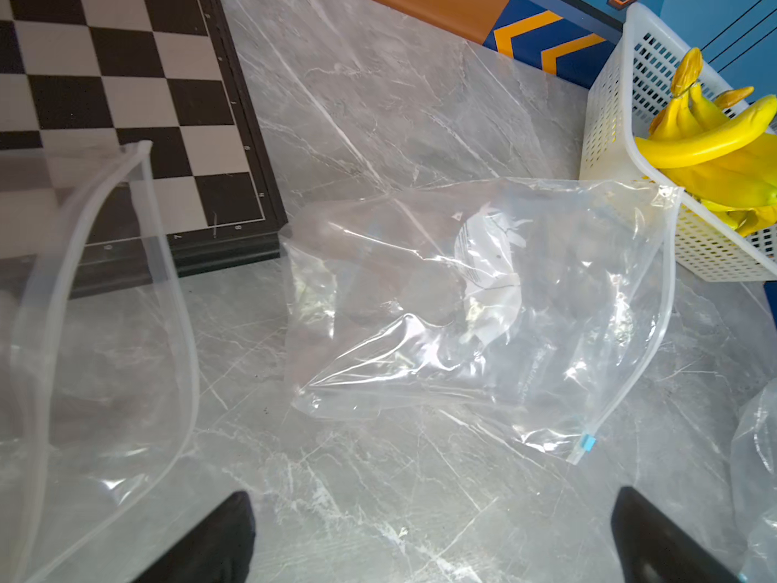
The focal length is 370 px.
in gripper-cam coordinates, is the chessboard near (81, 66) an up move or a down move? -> Up
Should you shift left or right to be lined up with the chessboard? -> Left
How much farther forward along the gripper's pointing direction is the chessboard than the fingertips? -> 0.211 metres
